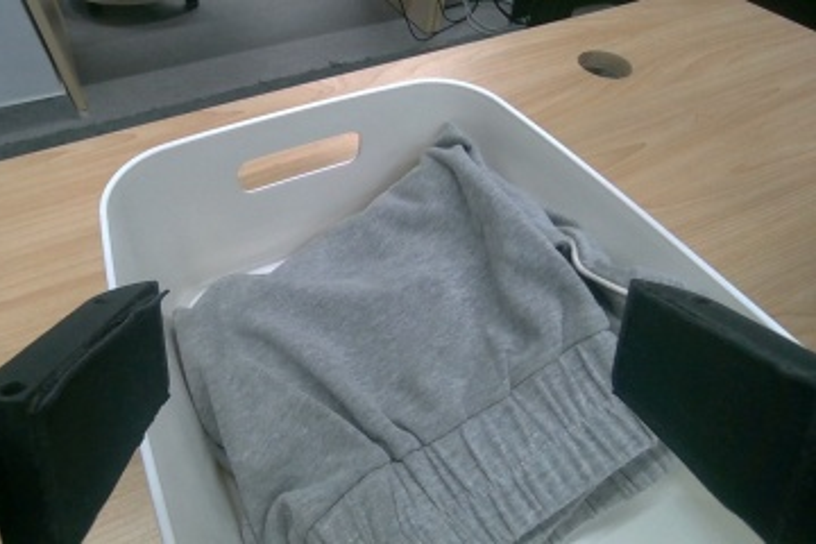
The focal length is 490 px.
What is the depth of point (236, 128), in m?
0.231
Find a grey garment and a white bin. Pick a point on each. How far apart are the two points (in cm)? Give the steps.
Grey garment: at (413, 415), depth: about 19.5 cm
White bin: at (193, 230), depth: about 25.7 cm
Gap across the image: about 13.2 cm
Depth gap = 25.7 - 19.5 = 6.2 cm
Distance = sqrt(gap across the image^2 + depth gap^2) = sqrt(13.2^2 + 6.2^2) = 14.6 cm
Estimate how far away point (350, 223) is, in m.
0.272
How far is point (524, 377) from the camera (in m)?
0.191
